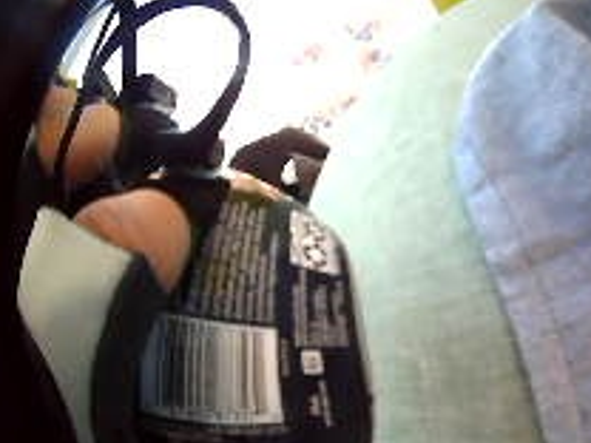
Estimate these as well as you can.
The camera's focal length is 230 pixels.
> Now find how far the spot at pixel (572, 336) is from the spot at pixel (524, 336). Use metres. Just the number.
0.023
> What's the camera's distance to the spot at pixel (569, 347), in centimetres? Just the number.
3.4
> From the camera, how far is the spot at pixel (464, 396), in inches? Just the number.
2.9
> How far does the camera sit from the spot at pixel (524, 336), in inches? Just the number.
2.2
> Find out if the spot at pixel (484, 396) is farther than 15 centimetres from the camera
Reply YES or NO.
NO
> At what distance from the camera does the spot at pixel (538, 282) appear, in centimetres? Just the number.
5.8
